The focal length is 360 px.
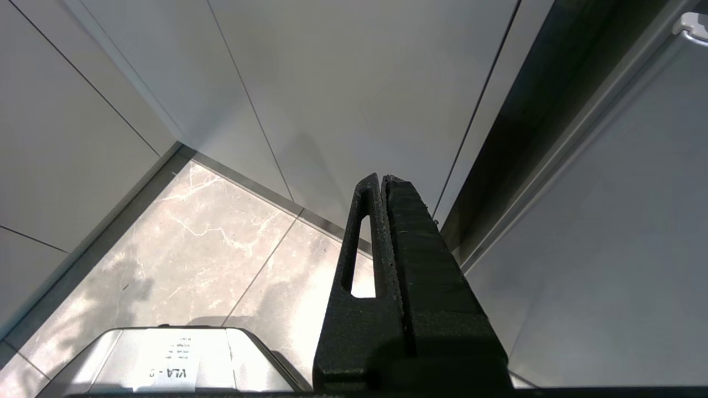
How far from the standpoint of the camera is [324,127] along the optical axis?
49.2 centimetres

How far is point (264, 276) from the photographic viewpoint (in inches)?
34.72

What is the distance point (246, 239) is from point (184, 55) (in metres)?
0.510

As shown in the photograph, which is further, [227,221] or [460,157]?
[227,221]

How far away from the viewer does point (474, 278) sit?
0.618 metres

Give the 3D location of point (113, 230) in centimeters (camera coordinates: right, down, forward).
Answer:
(-62.8, 7.4, 91.4)

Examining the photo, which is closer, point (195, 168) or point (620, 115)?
point (620, 115)

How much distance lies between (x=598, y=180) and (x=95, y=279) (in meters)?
1.048

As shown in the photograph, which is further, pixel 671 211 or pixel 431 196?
pixel 431 196

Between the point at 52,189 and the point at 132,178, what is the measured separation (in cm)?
16.7

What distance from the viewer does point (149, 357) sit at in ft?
1.877

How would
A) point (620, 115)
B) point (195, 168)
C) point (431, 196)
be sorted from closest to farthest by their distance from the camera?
point (620, 115) < point (431, 196) < point (195, 168)

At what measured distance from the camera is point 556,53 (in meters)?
0.274

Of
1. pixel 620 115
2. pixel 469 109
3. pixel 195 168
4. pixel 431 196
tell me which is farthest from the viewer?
pixel 195 168

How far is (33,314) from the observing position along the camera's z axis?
2.662ft

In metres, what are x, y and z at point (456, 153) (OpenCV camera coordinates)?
(0.114, -0.055, 0.406)

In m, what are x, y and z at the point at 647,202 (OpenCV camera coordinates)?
(0.221, 0.000, 0.267)

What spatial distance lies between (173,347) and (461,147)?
541 mm

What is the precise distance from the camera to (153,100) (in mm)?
751

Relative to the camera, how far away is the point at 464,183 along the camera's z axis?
0.450 meters

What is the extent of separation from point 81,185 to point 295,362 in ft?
1.970

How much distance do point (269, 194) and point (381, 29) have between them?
0.721m

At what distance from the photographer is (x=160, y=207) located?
3.117 ft
